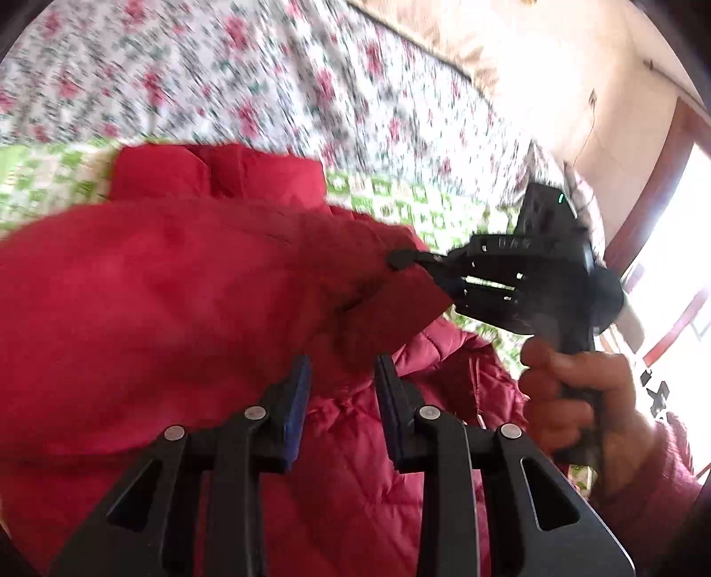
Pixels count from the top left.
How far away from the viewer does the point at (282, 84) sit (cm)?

about 28.4 cm

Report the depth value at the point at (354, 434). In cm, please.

about 17.3 cm

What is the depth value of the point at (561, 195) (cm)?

about 15.9 cm

